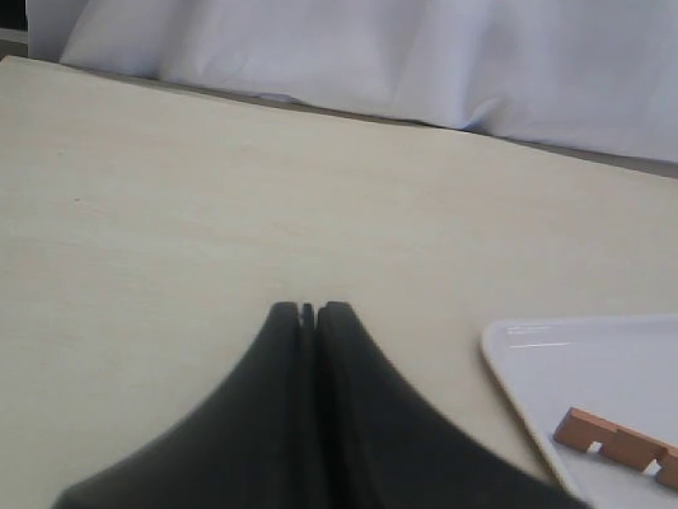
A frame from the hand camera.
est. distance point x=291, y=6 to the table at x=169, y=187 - 23.5cm.
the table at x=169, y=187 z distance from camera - 49.4cm.
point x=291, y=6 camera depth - 60.0cm.
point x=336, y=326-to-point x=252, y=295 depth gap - 30.2cm.
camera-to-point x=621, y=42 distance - 62.4cm.
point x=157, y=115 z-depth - 58.8cm.
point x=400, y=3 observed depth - 60.5cm.
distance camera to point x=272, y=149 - 57.9cm.
